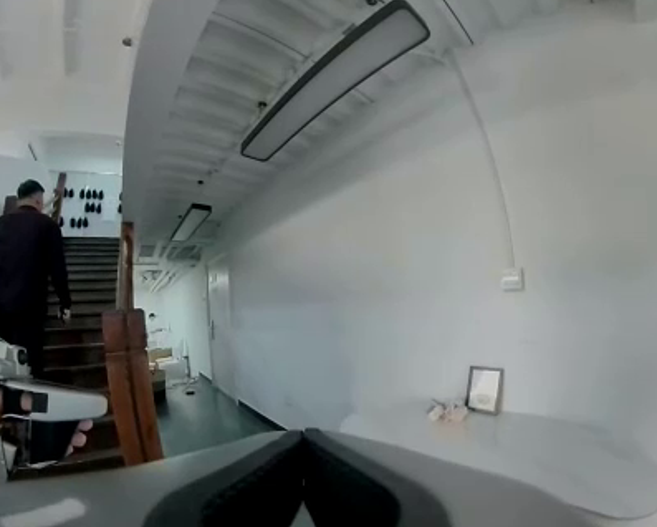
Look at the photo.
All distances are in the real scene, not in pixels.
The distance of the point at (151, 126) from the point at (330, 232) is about 1.39 metres.
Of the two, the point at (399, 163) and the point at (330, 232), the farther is the point at (330, 232).
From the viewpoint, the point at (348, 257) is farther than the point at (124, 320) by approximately 0.98 metres.
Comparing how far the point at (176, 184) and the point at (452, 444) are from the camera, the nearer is the point at (452, 444).
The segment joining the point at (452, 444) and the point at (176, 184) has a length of 3.00 metres.
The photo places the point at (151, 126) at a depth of 1.27 metres.
